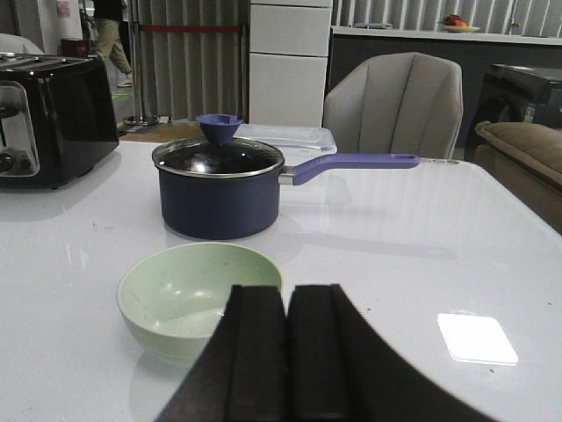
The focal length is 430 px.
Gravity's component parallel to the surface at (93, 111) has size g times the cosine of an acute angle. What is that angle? About 2 deg.
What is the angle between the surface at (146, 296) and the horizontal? About 76 deg.
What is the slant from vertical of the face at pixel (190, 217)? About 4 deg.
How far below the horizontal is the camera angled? About 24 deg.
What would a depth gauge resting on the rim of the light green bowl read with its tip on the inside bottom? About 53 mm.
